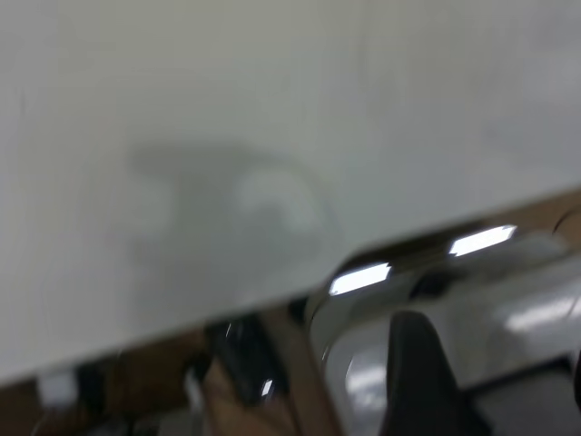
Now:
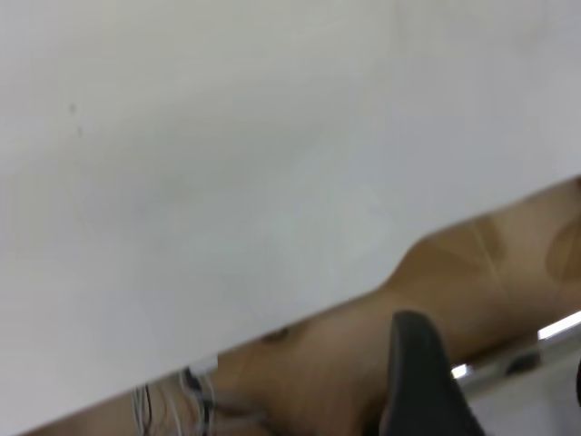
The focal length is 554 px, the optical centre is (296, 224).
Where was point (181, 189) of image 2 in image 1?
[135, 188]
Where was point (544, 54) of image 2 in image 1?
[498, 84]
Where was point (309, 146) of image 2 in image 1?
[263, 157]
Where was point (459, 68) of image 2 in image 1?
[417, 91]
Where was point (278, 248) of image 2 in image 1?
[227, 252]
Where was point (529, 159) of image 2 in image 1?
[463, 188]
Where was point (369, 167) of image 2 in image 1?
[319, 183]
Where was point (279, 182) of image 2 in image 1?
[232, 189]
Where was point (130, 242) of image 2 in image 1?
[84, 236]
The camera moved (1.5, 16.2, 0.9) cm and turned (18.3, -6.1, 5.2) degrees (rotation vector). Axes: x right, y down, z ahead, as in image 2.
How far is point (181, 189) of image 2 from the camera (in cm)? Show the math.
In image 1: (135, 188)
Lens distortion: small
Corrected for the turn = (135, 188) rotated by (-18.3, 6.1, -5.2) degrees = (199, 379)
Shift in y = 379 - 189 = 190 px
Pixels from centre = 379 - 224 = 155 px
Depth = (focal length * move down - pixels from centre * move ahead) / shift = (554 * 16.2 - 155 * 0.9) / 190 = (8974.8 - 139.5) / 190 = 8835.3 / 190 = 46.5 cm
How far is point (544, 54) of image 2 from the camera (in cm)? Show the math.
In image 1: (498, 84)
Lens distortion: small
Corrected for the turn = (498, 84) rotated by (-18.3, 6.1, -5.2) degrees = (554, 241)
Shift in y = 241 - 54 = 187 px
Pixels from centre = 241 - 224 = 17 px
Depth = (focal length * move down - pixels from centre * move ahead) / shift = (554 * 16.2 - 17 * 0.9) / 187 = (8974.8 - 15.3) / 187 = 8959.5 / 187 = 47.9 cm
